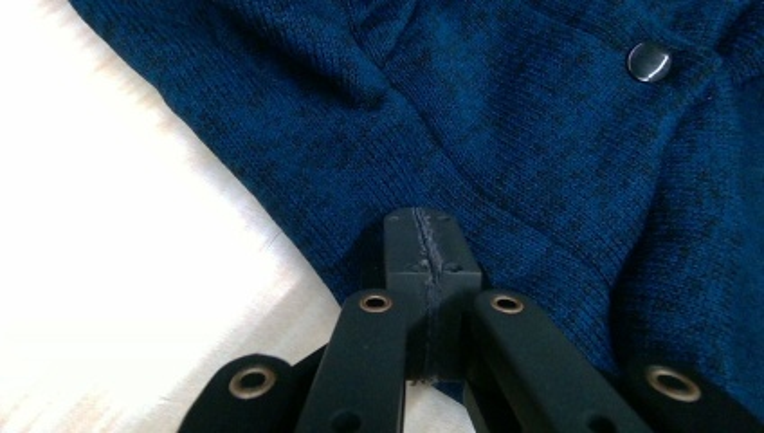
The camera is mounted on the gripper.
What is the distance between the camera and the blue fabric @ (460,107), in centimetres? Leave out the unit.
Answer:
12.1
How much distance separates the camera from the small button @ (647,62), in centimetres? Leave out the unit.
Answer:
13.3
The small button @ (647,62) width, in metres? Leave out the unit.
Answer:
0.014
